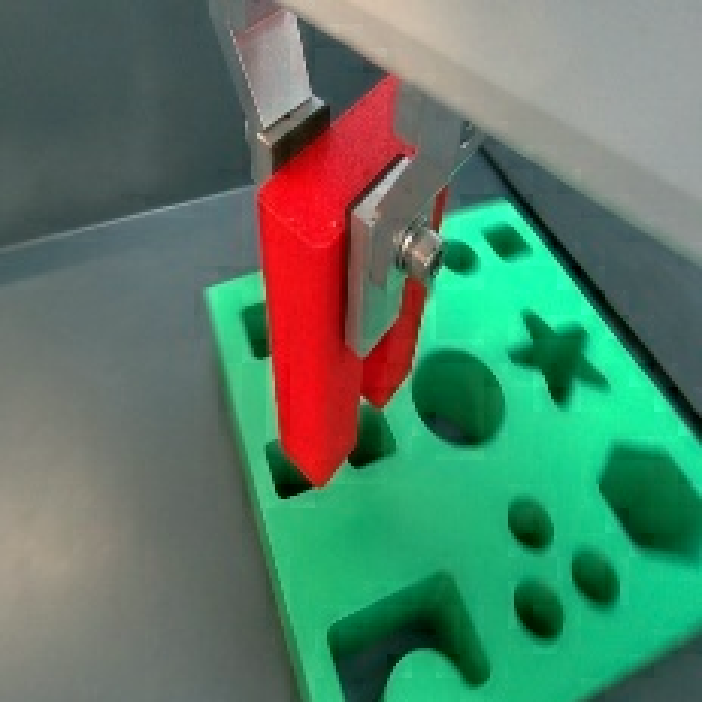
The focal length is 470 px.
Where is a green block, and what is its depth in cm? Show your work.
Pixel: (518, 534)
Endpoints: (265, 539), (691, 433)
Span in pixels = √((691 − 265)² + (539 − 433)²) = 439 px
Actual span ≈ 23.5 cm
Distance from the camera = focal length × actual span / span in pixels = 470 × 23.5 / 439 = 25.2 cm
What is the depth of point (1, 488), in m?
0.287
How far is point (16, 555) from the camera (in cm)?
26.8
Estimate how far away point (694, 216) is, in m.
0.060
